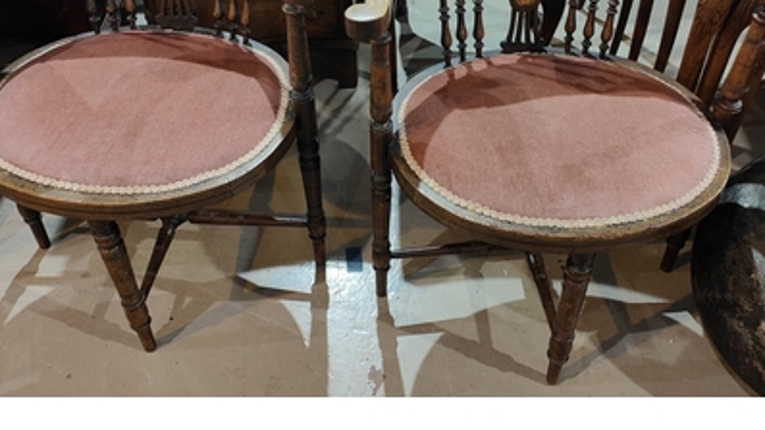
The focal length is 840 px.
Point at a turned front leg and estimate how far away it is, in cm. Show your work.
Location: (380, 157)
Edges: (380, 295), (382, 37)
Span in pixels = √((382 - 380)² + (295 - 37)²) = 258 px
Physical span ≈ 35.2 cm
Distance from the camera = focal length × physical span / span in pixels = 840 × 35.2 / 258 = 114.6 cm
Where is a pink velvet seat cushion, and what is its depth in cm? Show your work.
Location: (559, 139)
Edges: (397, 124), (725, 155)
Span in pixels = √((725 - 397)² + (155 - 124)²) = 329 px
Physical span ≈ 44.9 cm
Distance from the camera = focal length × physical span / span in pixels = 840 × 44.9 / 329 = 114.6 cm
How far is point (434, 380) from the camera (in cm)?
134.3
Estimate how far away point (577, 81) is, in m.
1.258
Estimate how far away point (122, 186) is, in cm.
110.8
